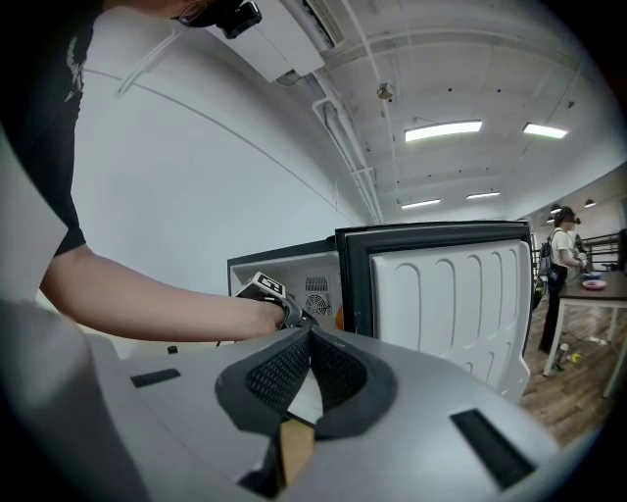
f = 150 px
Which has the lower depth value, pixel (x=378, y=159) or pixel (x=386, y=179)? Pixel (x=378, y=159) is nearer the lens.
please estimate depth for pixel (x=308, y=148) About 1.61 m.
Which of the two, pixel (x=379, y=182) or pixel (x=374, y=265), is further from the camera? The farther one is pixel (x=379, y=182).
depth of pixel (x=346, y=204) Roughly 2.70 m from the viewpoint.
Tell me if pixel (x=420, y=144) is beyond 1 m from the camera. yes
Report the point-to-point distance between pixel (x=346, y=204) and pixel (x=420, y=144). approx 2.01 m
